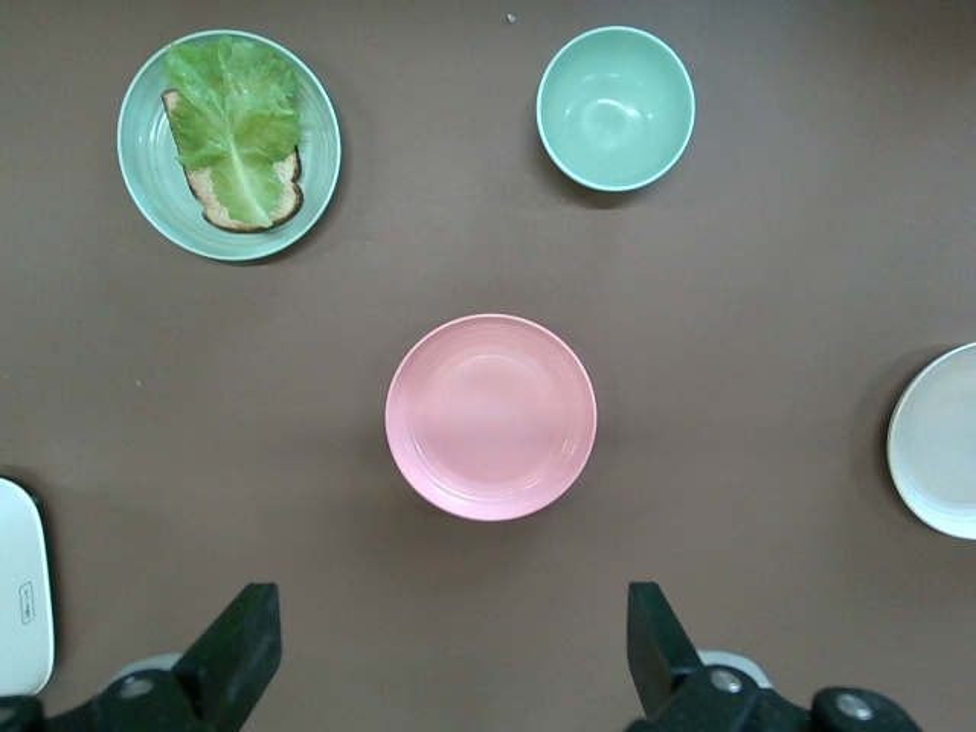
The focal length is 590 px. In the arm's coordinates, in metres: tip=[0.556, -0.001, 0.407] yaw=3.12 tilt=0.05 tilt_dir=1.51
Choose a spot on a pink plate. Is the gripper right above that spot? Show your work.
Pink plate: pixel (490, 400)
Where the gripper would land: (483, 376)
Offset right in the image ≈ 0.005 m
Offset up in the image ≈ -0.023 m
Image right, in the arm's axes = (cos(yaw), sin(yaw)) = (cos(3.12), sin(3.12)) = (-1.000, 0.022)
Image up, in the arm's axes = (-sin(yaw), cos(yaw)) = (-0.022, -1.000)
Move = offset right · image right + offset up · image up = 0.005 · (-1.000, 0.022) + (-0.023) · (-0.022, -1.000) = (-0.004, 0.023) m
New position = tip + move = (0.556, -0.001) + (-0.004, 0.023) = (0.552, 0.022) m
Length of the move = √((-0.004)² + 0.023²) = 0.023 m
Lined up (within 0.02 m)? 0.023 ≥ 0.02, so no
